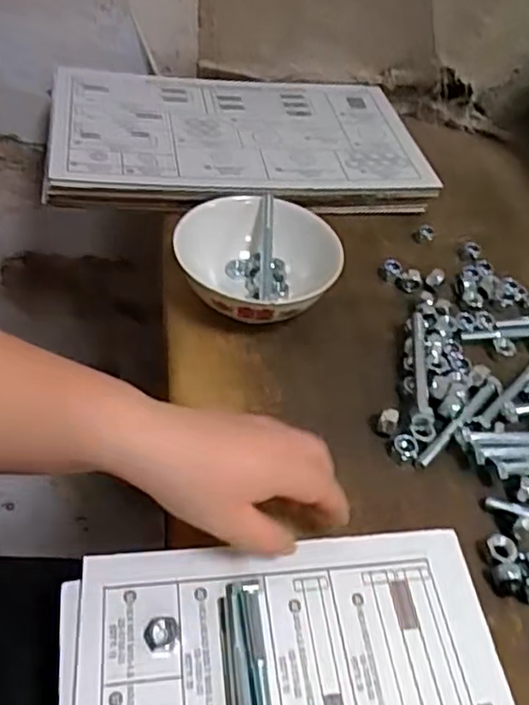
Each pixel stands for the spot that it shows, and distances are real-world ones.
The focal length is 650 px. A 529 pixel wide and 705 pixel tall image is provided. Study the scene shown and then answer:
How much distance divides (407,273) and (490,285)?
77 mm

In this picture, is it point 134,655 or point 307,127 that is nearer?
point 134,655

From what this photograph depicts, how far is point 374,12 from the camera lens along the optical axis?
0.769 metres

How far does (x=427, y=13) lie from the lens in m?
0.761

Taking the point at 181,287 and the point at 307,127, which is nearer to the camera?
the point at 181,287

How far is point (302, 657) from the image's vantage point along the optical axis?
350mm

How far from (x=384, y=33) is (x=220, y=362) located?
528 mm

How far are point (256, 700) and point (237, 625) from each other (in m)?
0.037

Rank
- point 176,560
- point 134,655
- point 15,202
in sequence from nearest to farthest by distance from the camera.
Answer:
point 134,655 < point 176,560 < point 15,202

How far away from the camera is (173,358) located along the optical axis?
0.503 metres

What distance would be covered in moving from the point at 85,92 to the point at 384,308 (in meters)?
0.399

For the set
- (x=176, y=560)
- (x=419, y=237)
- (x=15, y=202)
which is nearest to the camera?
(x=176, y=560)

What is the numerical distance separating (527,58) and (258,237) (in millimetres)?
487

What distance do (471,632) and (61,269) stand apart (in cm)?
78.0

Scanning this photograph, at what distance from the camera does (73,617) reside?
35.3 cm

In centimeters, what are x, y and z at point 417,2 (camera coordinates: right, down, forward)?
(17.9, -41.0, 74.9)

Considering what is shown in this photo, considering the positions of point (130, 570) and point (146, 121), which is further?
point (146, 121)

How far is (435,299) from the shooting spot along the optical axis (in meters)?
0.567

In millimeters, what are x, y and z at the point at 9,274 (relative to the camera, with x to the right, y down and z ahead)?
(-380, -117, 965)

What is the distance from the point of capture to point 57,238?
91.6 centimetres

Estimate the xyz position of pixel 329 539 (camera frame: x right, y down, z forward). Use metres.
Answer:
(0.039, 0.113, 0.396)

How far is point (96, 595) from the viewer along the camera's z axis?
0.357 metres

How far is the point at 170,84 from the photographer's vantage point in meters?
0.735
